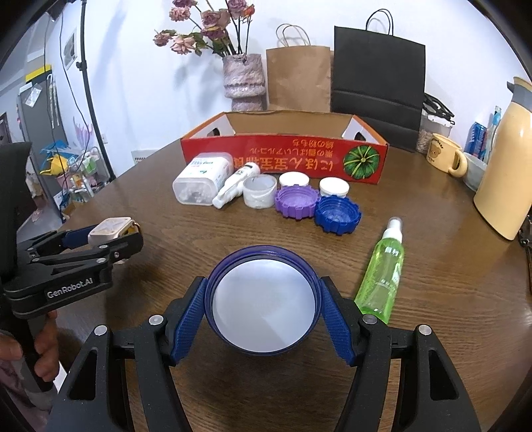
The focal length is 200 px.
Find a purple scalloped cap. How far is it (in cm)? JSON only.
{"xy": [296, 203], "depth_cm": 23.1}
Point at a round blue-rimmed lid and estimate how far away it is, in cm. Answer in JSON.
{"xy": [278, 258], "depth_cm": 12.2}
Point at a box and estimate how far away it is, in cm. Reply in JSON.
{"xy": [318, 144], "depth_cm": 26.5}
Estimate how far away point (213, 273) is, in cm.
11.8
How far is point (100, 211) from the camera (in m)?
0.29
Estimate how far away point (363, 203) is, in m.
0.25
